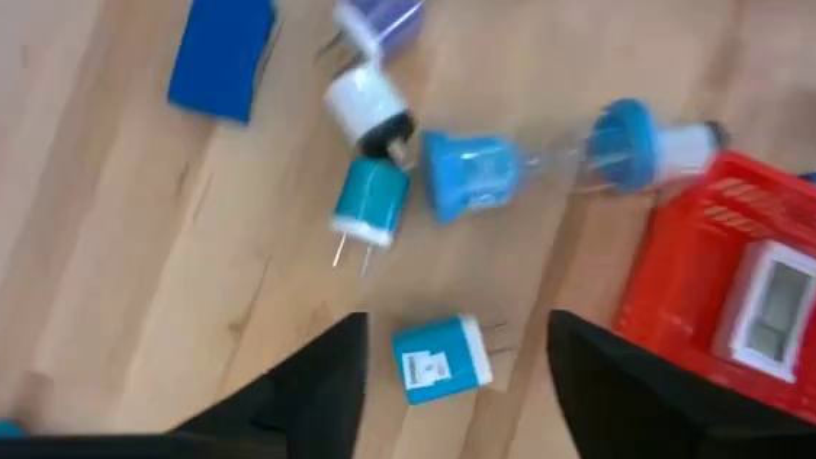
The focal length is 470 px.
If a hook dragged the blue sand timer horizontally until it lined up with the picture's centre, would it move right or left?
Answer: Left.
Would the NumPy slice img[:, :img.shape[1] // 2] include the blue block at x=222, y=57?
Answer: Yes.
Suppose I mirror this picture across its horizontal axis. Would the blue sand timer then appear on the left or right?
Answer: Right.
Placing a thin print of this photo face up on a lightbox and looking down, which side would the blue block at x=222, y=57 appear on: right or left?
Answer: Left.
